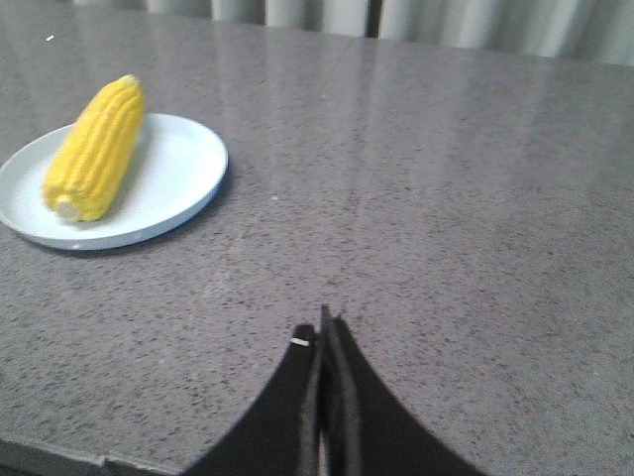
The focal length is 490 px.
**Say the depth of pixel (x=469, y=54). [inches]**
approx. 26.7 inches

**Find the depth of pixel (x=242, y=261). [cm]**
approx. 35.7 centimeters

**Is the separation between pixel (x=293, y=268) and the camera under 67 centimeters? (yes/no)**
yes

